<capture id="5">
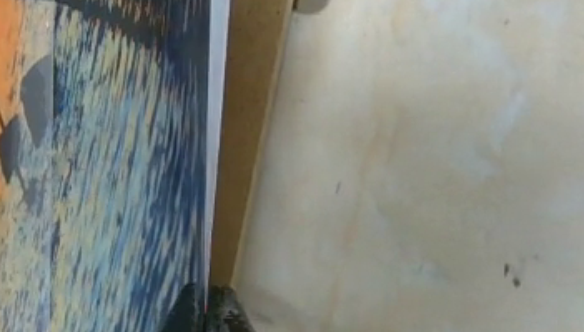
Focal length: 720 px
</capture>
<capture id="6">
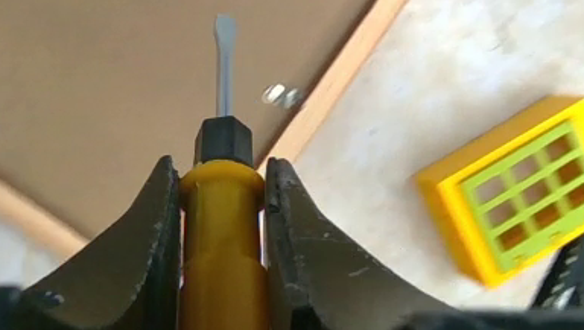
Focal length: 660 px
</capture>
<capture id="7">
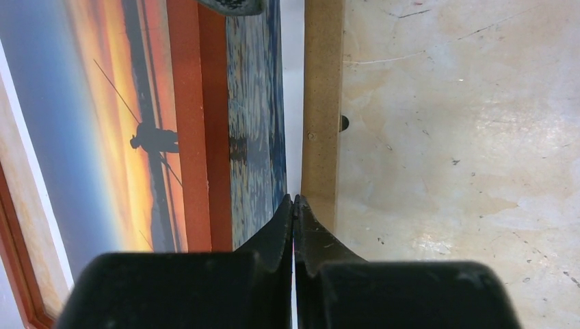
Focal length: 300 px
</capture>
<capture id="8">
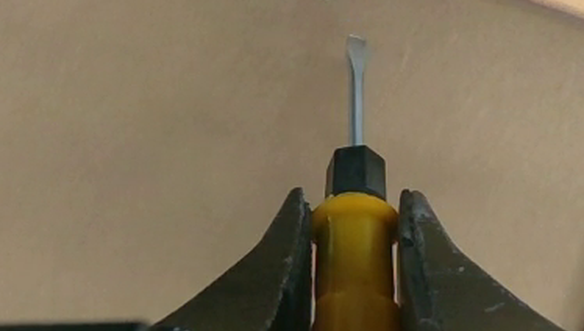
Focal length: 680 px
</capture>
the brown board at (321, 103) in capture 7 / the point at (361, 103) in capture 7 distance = 0.02m.
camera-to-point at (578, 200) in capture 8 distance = 0.21m.
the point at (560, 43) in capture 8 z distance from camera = 0.20m.
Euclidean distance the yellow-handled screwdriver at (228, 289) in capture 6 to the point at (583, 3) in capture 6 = 0.35m.
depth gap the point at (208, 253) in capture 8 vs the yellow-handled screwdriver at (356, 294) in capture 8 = 0.11m.
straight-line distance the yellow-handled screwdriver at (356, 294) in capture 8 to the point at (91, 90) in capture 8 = 0.14m.
